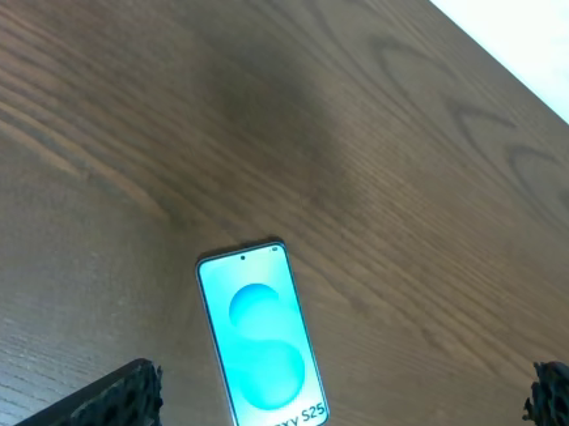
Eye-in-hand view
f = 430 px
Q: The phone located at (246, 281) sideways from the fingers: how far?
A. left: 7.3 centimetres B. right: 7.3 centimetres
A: A
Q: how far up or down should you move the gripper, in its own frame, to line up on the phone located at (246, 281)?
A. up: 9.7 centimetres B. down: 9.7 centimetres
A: B
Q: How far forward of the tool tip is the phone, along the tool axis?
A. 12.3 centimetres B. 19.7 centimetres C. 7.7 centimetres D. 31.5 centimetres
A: B
